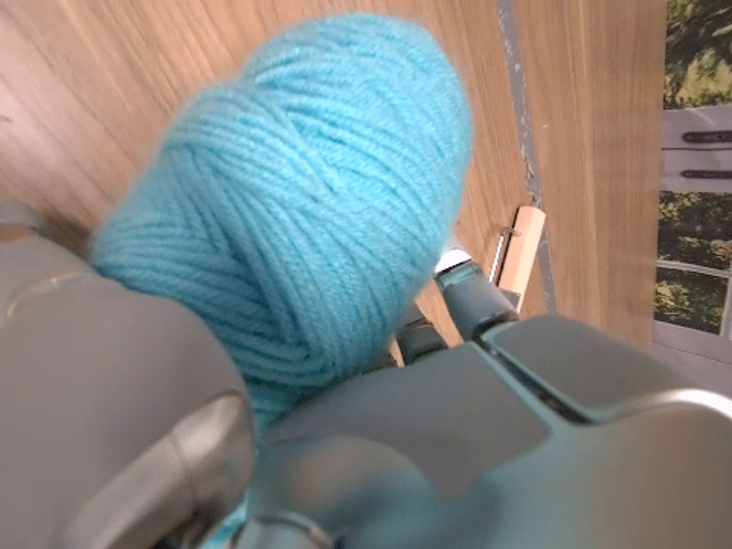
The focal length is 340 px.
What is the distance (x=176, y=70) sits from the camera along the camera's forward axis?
13.5 centimetres

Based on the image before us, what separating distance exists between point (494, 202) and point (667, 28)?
31.3 cm

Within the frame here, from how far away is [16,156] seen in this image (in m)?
0.106

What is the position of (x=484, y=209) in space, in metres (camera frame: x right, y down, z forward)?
(0.092, -0.047, 0.292)

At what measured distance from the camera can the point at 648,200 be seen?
51.1cm

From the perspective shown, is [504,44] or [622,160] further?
[622,160]

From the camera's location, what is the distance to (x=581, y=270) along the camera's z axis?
43.4 cm

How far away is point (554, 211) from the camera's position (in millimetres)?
364

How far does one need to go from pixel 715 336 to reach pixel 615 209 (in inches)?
12.47

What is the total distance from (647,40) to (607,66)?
3.17 inches

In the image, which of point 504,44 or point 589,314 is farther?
point 589,314

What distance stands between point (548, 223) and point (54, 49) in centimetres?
38.0

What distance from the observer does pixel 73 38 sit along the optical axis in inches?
4.39

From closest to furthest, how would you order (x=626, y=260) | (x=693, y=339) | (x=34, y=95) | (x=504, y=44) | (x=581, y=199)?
(x=34, y=95), (x=504, y=44), (x=581, y=199), (x=626, y=260), (x=693, y=339)

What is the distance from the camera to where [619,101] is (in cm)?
39.8

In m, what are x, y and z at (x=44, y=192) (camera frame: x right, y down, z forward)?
(-0.123, -0.029, 0.113)

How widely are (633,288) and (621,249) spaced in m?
0.096

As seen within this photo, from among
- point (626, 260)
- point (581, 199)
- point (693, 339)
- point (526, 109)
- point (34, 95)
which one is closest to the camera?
point (34, 95)

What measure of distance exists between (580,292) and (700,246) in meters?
0.223

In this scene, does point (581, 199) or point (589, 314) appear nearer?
point (581, 199)

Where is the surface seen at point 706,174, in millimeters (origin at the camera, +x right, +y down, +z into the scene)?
(401, -109, 480)

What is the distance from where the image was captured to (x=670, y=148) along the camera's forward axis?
1.608 feet

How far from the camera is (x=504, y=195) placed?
0.305 metres
